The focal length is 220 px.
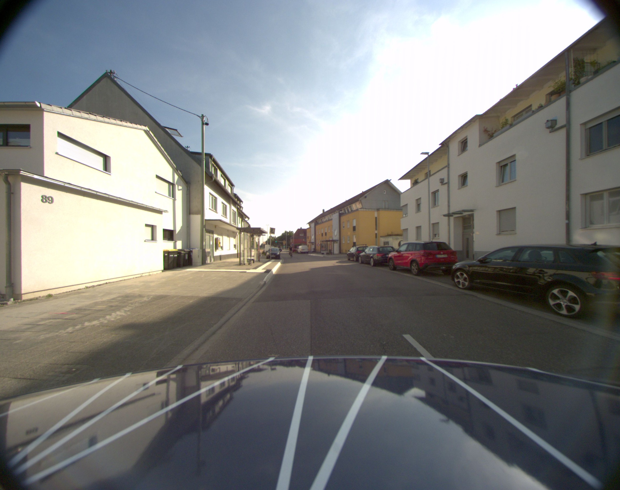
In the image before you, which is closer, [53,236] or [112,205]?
[53,236]

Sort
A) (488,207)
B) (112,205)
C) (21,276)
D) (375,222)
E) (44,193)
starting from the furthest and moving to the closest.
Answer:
(375,222) > (488,207) > (112,205) > (44,193) > (21,276)

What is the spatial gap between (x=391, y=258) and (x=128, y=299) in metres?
11.5

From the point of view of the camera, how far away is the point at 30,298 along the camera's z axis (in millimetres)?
5549

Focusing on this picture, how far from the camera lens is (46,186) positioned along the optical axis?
225 inches

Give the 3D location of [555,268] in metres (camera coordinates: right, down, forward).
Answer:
(5.02, 0.43, 4.47)

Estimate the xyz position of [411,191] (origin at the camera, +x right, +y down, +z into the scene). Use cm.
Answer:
(1059, -597, 2306)

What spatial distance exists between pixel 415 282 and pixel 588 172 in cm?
754

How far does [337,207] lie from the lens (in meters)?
51.3

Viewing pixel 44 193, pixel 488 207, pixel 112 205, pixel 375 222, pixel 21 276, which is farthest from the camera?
pixel 375 222

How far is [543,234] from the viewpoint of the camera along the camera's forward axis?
9.87 metres

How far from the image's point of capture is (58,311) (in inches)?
203

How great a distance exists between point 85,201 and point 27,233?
1.88 m

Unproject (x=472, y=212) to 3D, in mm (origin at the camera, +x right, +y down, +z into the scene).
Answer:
(10502, -2263, 14158)

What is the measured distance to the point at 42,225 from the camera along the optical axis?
581 centimetres

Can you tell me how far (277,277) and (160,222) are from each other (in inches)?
252

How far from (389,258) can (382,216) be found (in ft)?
84.8

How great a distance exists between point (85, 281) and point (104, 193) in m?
3.60

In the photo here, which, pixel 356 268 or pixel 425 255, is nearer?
pixel 425 255

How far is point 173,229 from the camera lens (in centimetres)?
1320

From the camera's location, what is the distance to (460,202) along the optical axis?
15448mm

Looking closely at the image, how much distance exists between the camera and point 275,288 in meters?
8.72

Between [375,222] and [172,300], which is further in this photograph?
[375,222]
